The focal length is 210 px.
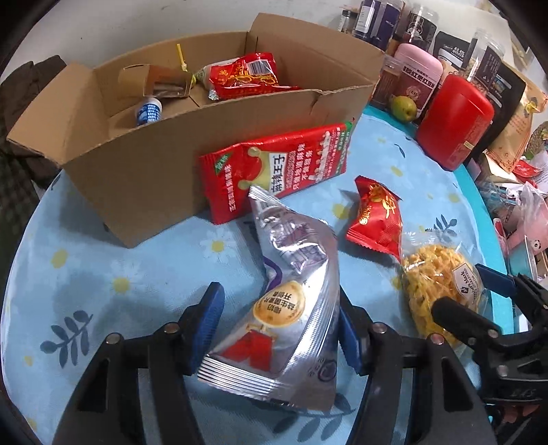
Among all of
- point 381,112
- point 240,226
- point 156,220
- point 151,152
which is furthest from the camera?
point 381,112

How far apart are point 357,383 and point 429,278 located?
3.44 inches

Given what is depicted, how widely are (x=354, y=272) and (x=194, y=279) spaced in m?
0.11

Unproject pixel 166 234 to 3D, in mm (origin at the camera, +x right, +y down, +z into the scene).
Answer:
(-75, 2, 134)

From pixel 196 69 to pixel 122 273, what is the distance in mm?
287

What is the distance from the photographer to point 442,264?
0.12 m

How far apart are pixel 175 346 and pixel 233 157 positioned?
9.7 centimetres

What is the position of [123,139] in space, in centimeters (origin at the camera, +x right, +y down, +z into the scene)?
(-6.2, -3.8, 6.4)

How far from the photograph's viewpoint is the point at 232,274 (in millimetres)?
127

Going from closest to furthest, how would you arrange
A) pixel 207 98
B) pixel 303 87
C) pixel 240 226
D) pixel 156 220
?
pixel 156 220
pixel 240 226
pixel 303 87
pixel 207 98

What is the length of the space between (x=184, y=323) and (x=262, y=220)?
70 mm

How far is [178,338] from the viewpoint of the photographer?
6.9 cm

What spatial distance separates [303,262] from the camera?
0.10 meters

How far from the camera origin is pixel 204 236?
0.14 meters

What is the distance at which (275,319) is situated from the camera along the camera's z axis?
82 millimetres

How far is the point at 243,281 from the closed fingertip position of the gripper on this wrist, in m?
0.02

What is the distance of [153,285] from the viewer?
0.12 meters

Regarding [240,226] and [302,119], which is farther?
[240,226]

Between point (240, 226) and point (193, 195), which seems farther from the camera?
point (240, 226)

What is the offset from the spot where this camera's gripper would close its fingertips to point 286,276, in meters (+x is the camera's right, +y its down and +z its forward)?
(0.007, -0.012, -0.028)

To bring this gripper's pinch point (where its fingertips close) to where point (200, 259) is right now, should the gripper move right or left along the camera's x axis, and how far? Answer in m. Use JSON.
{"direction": "left", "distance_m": 0.046}

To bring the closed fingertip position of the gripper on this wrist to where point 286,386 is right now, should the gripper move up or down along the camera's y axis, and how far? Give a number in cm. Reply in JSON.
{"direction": "down", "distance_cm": 2.7}

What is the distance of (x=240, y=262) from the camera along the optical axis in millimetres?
132

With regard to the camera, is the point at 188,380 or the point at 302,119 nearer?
the point at 188,380

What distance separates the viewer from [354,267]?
0.461 ft

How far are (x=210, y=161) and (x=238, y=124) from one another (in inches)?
0.96

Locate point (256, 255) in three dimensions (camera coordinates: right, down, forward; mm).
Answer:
(-11, 16, 136)
